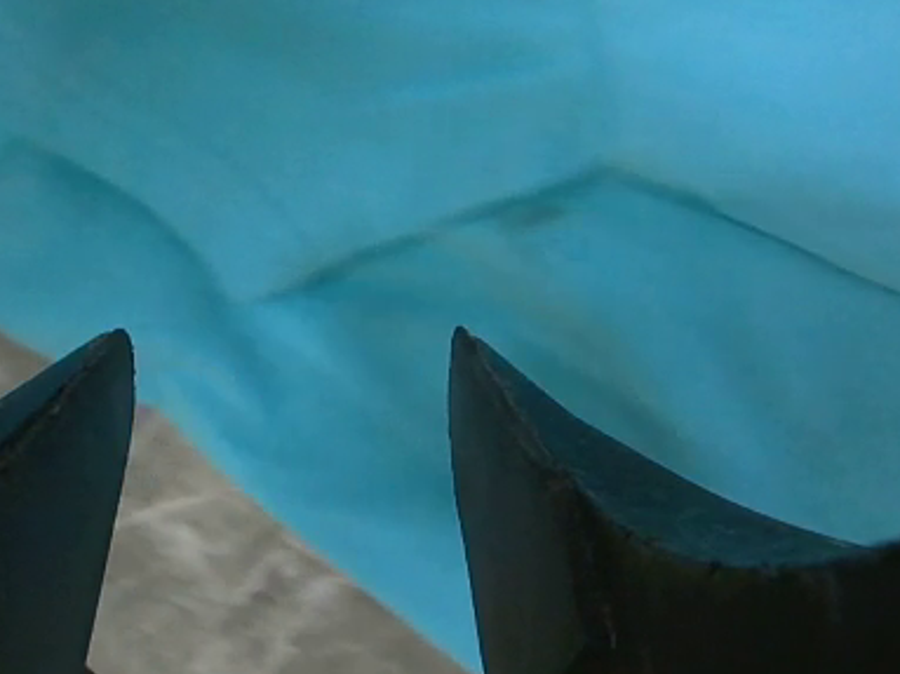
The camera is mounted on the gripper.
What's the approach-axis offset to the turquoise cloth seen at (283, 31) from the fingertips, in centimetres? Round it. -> 7 cm
